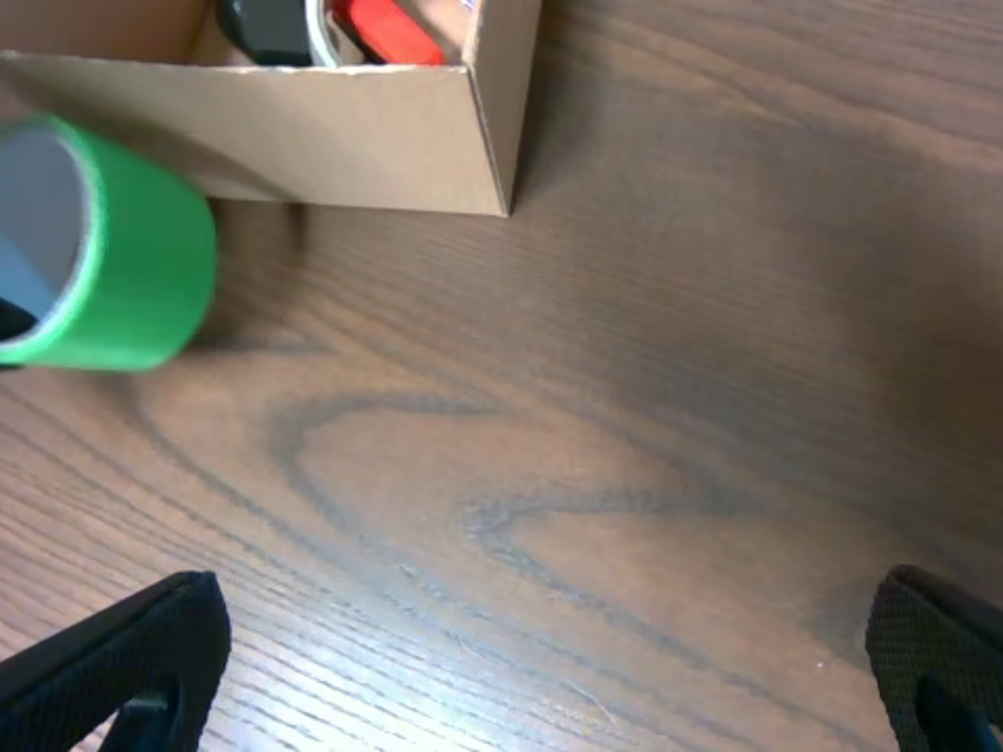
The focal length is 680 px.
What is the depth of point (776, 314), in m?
0.293
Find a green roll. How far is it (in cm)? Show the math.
Position in the image: (74, 226)
Opposite edges: (68, 367), (83, 129)
Span in pixels = sqrt((83 - 68)^2 + (367 - 129)^2) = 238 px
Physical span ≈ 8.3 cm
Depth = focal length * physical span / span in pixels = 680 * 8.3 / 238 = 23.7 cm
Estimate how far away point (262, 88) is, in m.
0.237
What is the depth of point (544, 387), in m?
0.291
